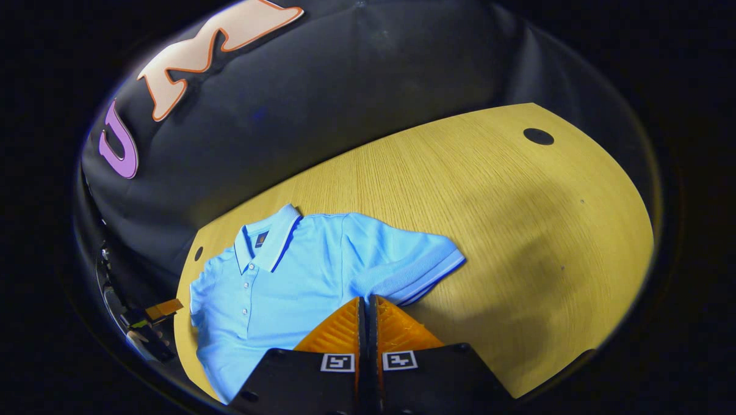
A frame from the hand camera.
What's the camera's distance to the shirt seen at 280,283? 22.2 centimeters
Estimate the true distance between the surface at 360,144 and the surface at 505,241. 30.9 centimeters
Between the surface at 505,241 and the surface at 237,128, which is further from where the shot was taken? The surface at 237,128
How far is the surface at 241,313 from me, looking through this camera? 20.6 centimeters
